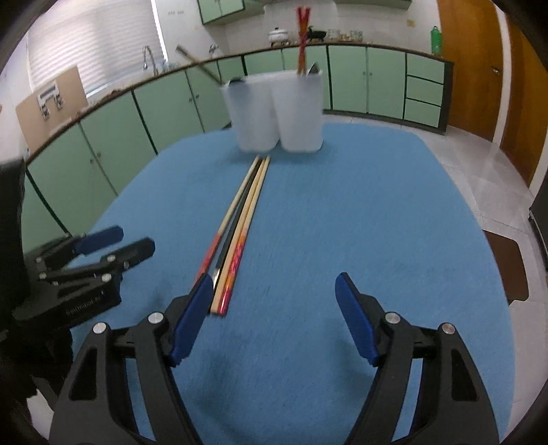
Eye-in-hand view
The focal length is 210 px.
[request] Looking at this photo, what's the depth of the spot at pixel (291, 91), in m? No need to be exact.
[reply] 0.24 metres
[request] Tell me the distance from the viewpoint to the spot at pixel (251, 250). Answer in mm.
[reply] 192 millimetres
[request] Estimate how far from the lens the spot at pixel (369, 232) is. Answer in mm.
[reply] 185 millimetres
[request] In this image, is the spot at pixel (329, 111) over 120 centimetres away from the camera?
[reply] Yes
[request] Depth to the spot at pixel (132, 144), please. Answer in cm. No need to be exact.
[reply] 110 centimetres
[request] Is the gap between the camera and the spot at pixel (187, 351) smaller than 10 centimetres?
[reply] Yes
